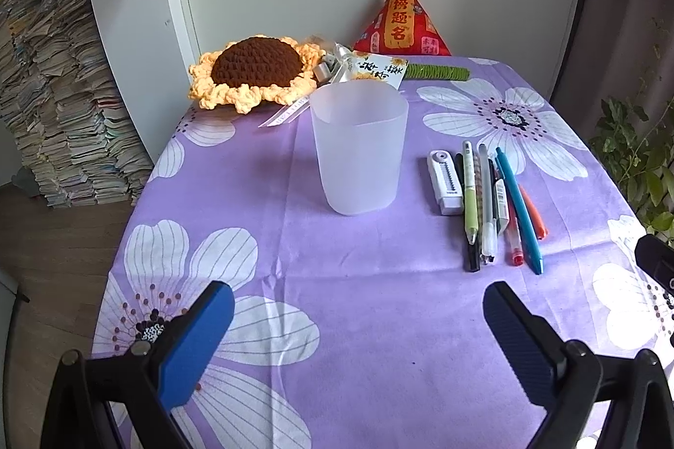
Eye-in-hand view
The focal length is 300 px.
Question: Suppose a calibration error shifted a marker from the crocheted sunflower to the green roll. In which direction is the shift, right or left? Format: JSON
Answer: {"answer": "right"}

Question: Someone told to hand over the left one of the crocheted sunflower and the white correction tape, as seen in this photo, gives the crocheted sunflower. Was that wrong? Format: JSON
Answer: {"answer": "no"}

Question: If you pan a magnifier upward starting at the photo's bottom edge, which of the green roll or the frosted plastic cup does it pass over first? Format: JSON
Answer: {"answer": "the frosted plastic cup"}

